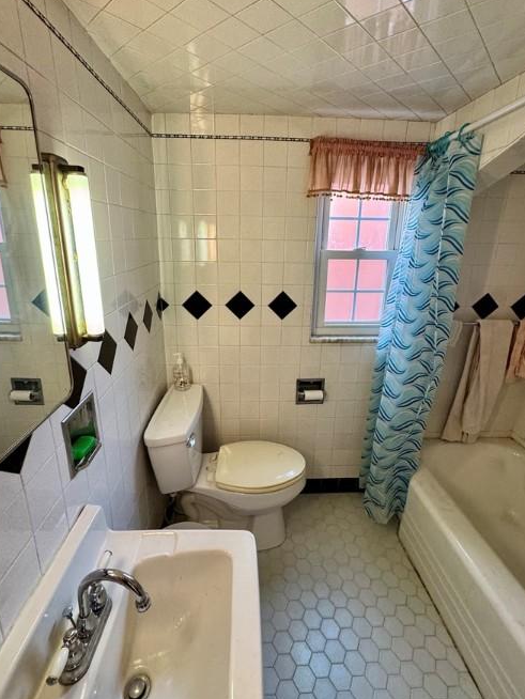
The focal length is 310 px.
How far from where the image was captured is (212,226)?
1.58m

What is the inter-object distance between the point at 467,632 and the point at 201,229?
2.06 meters

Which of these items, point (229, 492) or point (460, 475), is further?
point (460, 475)

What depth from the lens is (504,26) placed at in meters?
0.78

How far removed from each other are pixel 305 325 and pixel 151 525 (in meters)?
1.28

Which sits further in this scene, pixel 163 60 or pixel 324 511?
pixel 324 511

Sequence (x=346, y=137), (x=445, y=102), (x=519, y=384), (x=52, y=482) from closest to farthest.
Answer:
1. (x=52, y=482)
2. (x=445, y=102)
3. (x=346, y=137)
4. (x=519, y=384)

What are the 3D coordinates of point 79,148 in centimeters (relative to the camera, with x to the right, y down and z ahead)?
(-52, -57, 84)

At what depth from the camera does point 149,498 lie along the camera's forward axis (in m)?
1.56

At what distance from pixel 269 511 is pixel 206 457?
0.43 metres

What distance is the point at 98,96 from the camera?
93 centimetres

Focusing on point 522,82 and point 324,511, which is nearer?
point 522,82

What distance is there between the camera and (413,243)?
1496 millimetres

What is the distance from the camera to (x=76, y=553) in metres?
0.81

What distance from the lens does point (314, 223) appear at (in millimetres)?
1606

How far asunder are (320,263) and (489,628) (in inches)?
64.5

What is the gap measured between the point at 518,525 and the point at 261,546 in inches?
55.6

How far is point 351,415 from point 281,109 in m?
1.69

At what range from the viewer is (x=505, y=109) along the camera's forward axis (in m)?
1.07

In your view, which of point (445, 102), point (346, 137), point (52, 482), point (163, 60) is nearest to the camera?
point (52, 482)

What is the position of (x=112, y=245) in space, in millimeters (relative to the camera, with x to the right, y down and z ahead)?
(-531, -373, 1077)

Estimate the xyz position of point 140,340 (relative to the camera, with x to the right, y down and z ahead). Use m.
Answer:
(-0.54, -0.05, 1.37)

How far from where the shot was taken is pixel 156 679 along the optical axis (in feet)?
2.82
